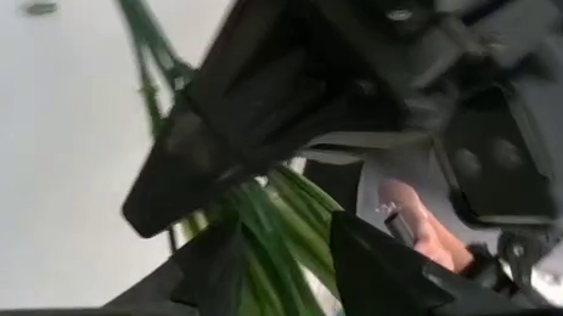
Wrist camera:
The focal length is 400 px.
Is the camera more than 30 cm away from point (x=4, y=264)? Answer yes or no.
No.
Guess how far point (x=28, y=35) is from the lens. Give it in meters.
0.185 m.
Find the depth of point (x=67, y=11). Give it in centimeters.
20.2 cm.
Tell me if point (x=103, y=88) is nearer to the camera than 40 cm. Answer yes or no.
Yes.
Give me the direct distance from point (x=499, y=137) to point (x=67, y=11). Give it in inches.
8.2 in.
